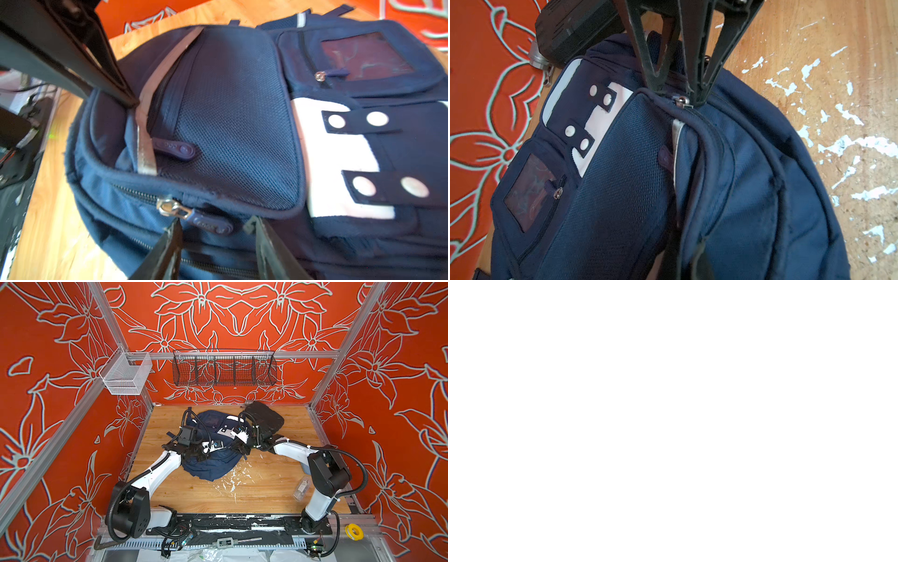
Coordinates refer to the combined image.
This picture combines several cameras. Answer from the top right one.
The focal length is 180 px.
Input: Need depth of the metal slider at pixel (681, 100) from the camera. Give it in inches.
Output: approx. 5.1 in
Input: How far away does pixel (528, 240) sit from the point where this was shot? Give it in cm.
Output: approx. 24.3 cm
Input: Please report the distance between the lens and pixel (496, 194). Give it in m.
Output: approx. 0.307 m
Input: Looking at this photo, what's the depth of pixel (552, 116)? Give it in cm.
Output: approx. 28.7 cm
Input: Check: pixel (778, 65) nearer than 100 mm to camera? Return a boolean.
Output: false
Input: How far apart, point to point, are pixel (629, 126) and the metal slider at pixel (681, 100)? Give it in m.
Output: approx. 0.056 m
